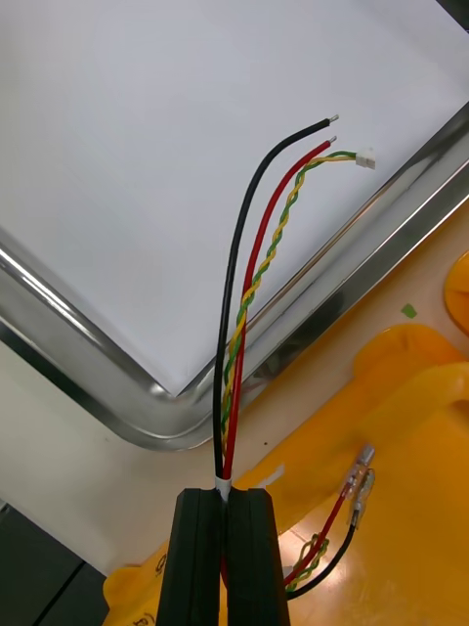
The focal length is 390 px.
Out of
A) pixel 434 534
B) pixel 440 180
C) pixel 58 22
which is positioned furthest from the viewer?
pixel 434 534

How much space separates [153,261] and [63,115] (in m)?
0.08

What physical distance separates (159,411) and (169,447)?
0.79 inches

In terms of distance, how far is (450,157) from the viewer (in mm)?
154

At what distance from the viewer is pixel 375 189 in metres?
0.18

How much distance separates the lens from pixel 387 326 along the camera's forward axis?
0.20m

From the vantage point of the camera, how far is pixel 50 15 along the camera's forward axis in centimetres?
17.4

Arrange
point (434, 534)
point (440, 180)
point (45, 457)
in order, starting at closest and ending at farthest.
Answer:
point (440, 180) < point (434, 534) < point (45, 457)

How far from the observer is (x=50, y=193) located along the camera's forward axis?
19.8cm

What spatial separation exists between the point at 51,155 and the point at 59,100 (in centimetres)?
2.6

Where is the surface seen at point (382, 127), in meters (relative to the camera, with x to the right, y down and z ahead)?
(0.069, -0.081, 0.168)

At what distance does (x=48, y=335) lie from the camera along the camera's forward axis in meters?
0.20

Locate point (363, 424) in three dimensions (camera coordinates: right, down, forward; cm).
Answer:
(5.2, 4.2, 14.4)

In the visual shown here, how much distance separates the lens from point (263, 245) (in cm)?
19.3

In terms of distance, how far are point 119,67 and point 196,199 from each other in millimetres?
68

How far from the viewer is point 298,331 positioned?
0.565 ft

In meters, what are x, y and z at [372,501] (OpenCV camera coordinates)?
(0.088, 0.114, 0.231)

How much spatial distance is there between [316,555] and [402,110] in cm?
25.5

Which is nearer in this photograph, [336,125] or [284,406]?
[336,125]

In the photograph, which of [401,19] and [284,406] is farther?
[284,406]

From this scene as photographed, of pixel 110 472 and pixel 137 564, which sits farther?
pixel 137 564

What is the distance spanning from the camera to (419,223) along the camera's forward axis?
0.505 feet

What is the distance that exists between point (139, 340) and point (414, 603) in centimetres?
24.6
